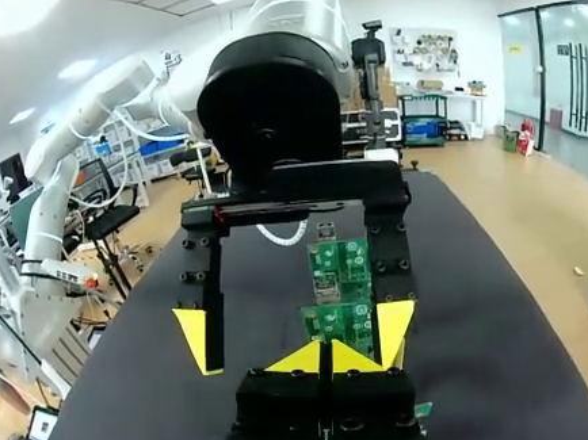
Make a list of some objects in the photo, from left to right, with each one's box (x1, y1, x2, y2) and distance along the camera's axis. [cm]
black office chair: [81, 160, 144, 298], 148.6 cm
black office chair: [169, 148, 226, 195], 230.3 cm
green circuit board: [301, 302, 373, 356], 18.9 cm
green circuit board: [308, 238, 371, 305], 25.5 cm
blue storage bin: [405, 120, 439, 137], 348.4 cm

